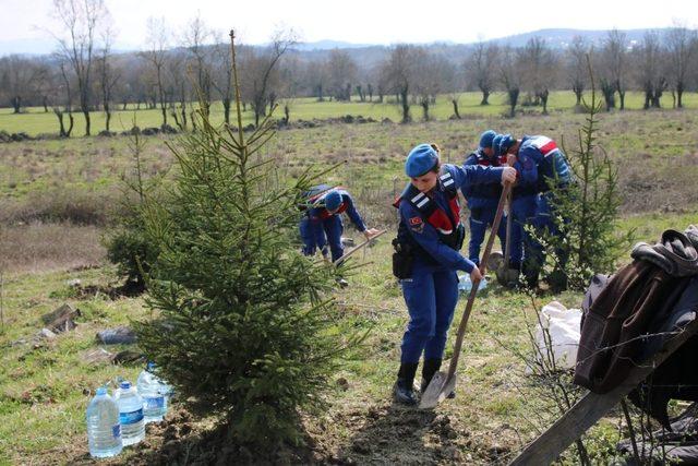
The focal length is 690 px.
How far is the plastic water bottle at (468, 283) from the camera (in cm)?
926.6
